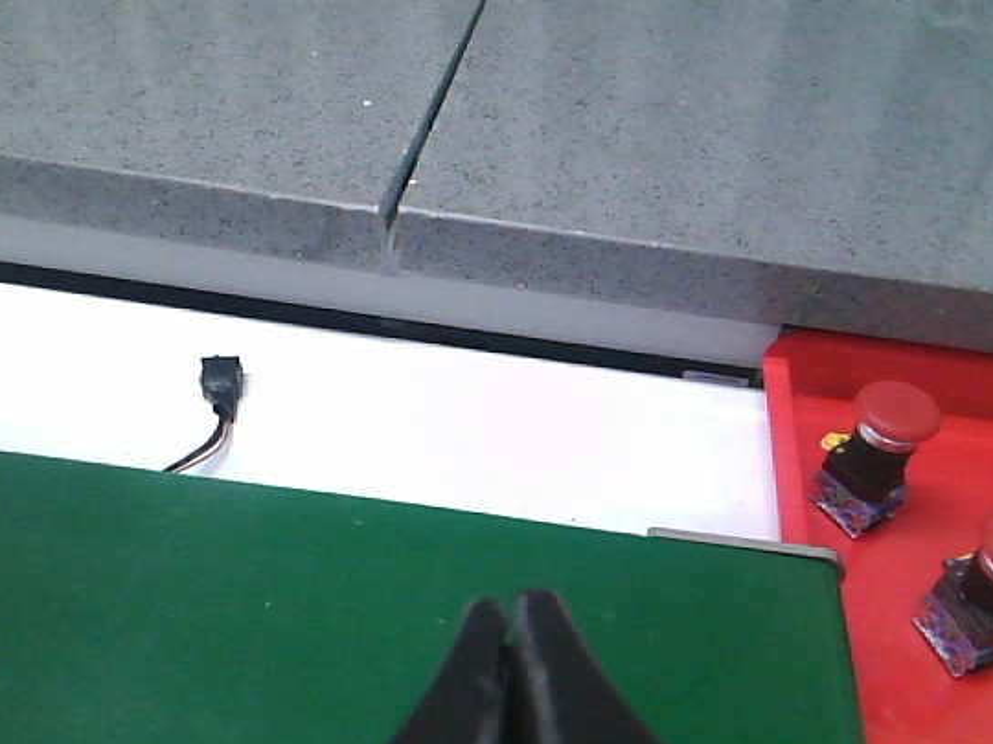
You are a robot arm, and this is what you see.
**Question:** Quick check: fingertips to the red button at 900,412, along the approach axis, how far? Report lengths in cm.
**Answer:** 29.6cm.

**Question:** State whether the red button at 900,412 appears left or right of the gripper.
**Answer:** Right.

